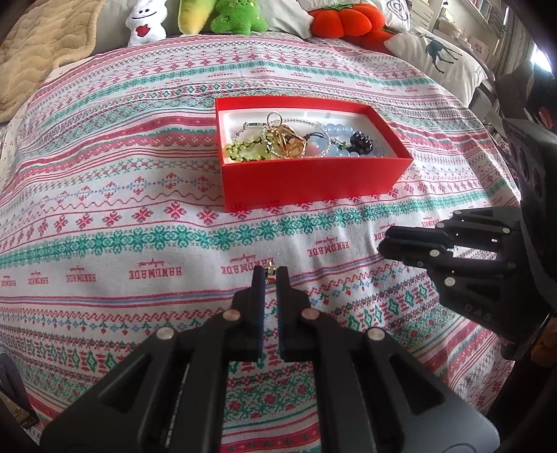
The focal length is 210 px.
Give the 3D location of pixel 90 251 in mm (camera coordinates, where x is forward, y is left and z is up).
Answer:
(119, 135, -24)

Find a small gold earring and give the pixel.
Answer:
(272,270)

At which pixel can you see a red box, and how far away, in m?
[309,181], 0.164 m

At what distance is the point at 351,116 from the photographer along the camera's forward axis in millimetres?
208

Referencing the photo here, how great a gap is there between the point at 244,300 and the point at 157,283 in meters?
0.08

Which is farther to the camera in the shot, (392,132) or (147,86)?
(147,86)

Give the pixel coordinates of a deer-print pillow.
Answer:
(438, 56)

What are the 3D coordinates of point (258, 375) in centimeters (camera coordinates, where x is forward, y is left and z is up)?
(11.0, 0.7, -9.8)

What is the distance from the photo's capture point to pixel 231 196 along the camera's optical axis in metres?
0.16

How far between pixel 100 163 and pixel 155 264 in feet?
0.43

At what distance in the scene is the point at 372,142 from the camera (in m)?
0.19

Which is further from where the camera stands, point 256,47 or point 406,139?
point 256,47

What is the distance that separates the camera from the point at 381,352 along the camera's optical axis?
0.05m

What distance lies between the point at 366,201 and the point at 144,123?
0.851 feet

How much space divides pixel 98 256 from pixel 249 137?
155 millimetres

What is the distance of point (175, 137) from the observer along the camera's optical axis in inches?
7.81

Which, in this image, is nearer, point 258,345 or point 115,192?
point 258,345

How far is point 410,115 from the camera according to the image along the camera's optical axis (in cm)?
33.4

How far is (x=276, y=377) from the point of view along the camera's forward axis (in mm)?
110

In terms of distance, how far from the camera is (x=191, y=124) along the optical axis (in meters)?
0.21
